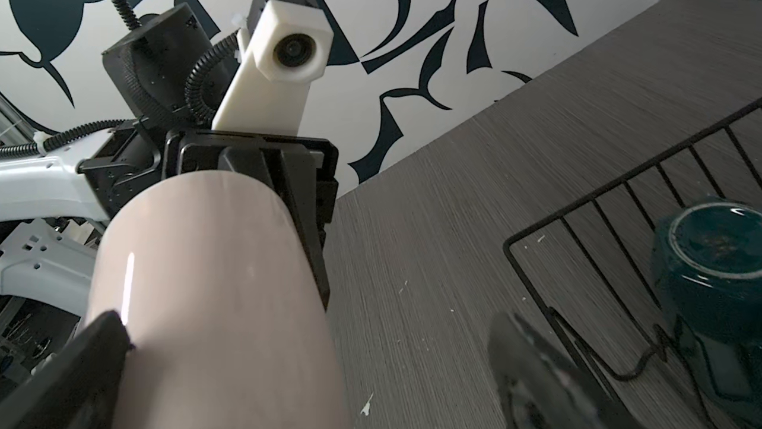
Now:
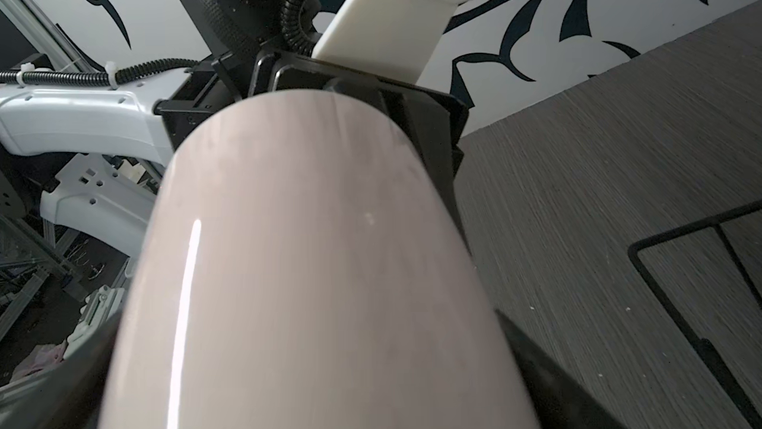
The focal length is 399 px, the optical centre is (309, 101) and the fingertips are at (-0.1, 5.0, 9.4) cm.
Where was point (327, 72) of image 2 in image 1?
[221, 143]
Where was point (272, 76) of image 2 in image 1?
[178, 152]
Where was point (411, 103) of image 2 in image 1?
[287, 156]
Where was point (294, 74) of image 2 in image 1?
[194, 150]
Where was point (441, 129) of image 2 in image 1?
[309, 174]
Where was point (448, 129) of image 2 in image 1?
[316, 173]
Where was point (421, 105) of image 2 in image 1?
[295, 156]
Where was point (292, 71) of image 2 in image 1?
[193, 148]
